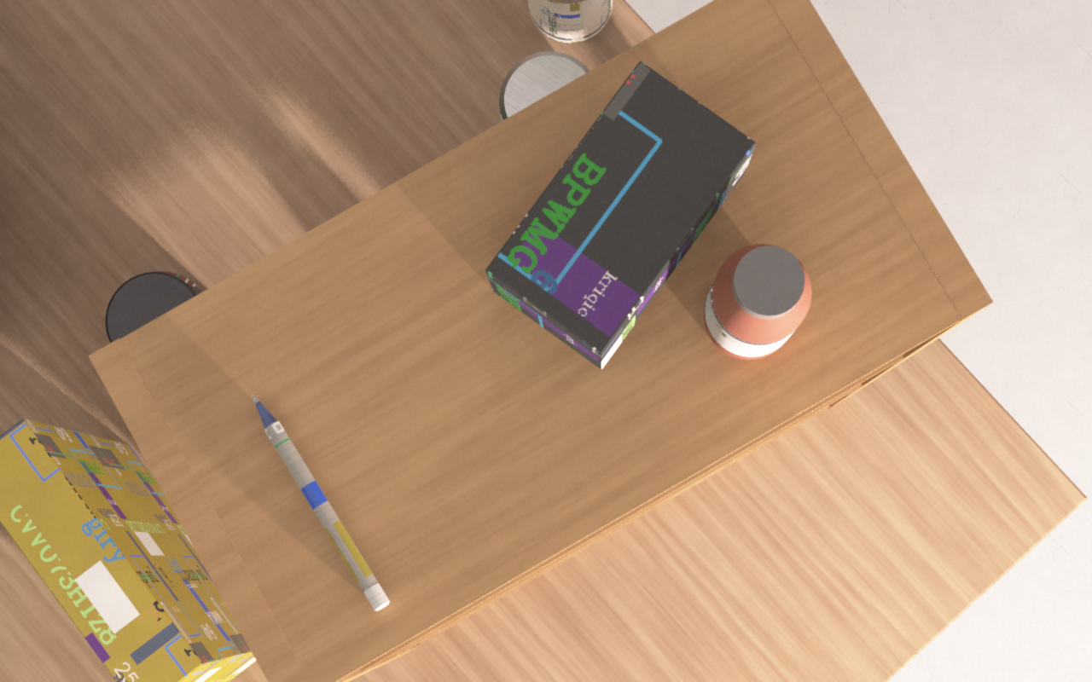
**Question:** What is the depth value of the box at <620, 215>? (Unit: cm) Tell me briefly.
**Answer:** Approximately 91.9cm.

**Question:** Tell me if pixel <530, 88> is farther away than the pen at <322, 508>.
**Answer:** yes

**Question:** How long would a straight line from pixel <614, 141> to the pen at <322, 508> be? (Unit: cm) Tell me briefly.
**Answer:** 22.5cm or so.

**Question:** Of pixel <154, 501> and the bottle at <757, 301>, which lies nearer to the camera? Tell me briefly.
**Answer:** The bottle at <757, 301> sits closer.

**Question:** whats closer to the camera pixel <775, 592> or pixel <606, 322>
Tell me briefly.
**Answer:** pixel <606, 322>

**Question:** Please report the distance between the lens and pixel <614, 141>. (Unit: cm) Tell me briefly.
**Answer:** Maybe 92.3cm.

